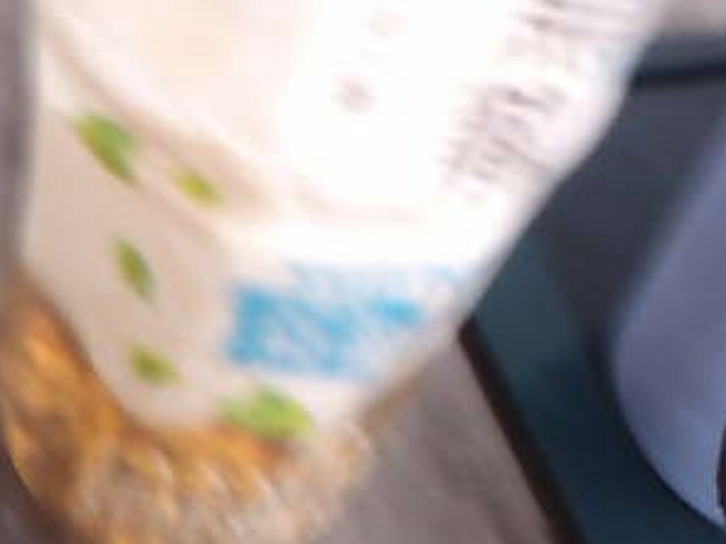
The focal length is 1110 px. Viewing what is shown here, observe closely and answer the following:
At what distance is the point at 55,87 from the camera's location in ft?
0.368

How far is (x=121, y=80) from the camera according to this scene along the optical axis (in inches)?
4.00

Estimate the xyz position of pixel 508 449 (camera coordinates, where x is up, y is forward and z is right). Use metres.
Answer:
(-0.033, 0.216, 0.027)

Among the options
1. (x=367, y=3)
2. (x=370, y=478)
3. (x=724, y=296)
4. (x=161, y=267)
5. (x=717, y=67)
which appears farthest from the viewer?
(x=717, y=67)

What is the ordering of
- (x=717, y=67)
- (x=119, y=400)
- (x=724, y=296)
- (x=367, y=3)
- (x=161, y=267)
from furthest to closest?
(x=717, y=67) → (x=724, y=296) → (x=119, y=400) → (x=161, y=267) → (x=367, y=3)

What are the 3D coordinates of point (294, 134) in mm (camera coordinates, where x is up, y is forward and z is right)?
(12, 98, -6)

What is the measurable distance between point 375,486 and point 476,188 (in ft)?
0.344

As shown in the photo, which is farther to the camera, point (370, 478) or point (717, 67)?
point (717, 67)

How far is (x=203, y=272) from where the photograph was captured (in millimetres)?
116

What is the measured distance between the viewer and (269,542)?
0.182m

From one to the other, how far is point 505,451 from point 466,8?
140 mm

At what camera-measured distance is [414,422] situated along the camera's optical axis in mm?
214

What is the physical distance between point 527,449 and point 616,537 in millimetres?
22

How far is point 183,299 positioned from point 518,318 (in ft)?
0.385

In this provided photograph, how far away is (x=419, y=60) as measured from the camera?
0.092m

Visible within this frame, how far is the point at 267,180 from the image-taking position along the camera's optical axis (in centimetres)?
10.3

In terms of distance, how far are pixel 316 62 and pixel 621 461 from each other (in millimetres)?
143

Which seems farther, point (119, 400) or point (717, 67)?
point (717, 67)

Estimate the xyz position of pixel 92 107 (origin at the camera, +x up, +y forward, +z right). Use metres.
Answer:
(0.016, 0.108, -0.027)

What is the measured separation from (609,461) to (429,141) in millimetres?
128

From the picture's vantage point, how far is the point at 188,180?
0.106m

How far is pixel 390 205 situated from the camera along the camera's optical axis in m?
0.108

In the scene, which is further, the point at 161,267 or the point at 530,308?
the point at 530,308
